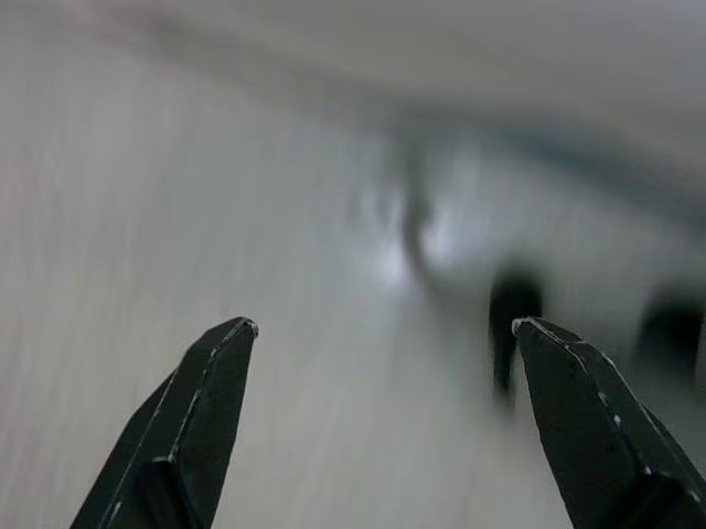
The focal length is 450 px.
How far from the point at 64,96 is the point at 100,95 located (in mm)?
69

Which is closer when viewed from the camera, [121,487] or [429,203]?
[121,487]

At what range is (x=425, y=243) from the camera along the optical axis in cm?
59.2

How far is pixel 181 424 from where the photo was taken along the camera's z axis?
0.071 meters

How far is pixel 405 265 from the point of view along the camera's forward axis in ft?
1.961

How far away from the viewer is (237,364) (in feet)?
0.321

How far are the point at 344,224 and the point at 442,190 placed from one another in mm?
136

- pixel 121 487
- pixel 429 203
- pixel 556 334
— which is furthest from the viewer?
pixel 429 203

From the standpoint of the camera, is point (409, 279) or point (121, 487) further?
point (409, 279)

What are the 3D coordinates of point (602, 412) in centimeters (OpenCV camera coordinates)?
(4.1, 2.5, 7.5)

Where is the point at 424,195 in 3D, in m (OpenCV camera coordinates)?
(0.088, -0.086, 0.589)

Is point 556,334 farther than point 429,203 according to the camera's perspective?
No

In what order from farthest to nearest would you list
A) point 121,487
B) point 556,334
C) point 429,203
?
1. point 429,203
2. point 556,334
3. point 121,487

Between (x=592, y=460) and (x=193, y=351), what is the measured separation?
0.245ft

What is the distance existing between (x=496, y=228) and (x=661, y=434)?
0.530 metres

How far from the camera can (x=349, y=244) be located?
0.607m

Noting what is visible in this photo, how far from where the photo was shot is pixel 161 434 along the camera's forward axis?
2.74 inches

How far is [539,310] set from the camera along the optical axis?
0.584 m

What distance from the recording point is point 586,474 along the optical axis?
7.9cm

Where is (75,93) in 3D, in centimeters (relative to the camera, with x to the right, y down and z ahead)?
(-47.4, -28.4, 75.9)

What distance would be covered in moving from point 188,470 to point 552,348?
0.243 feet

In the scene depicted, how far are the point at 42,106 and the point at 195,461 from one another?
911 mm

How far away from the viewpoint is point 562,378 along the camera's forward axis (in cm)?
9.0
